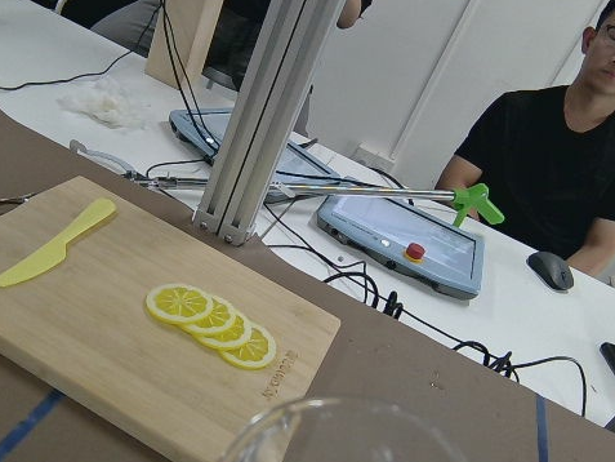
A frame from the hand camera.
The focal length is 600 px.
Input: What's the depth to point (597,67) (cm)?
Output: 146.7 cm.
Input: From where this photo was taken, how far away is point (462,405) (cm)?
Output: 60.4 cm.
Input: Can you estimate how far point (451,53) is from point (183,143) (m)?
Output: 1.589 m.
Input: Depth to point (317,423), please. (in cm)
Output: 22.5 cm.
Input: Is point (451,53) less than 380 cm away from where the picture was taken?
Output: Yep.
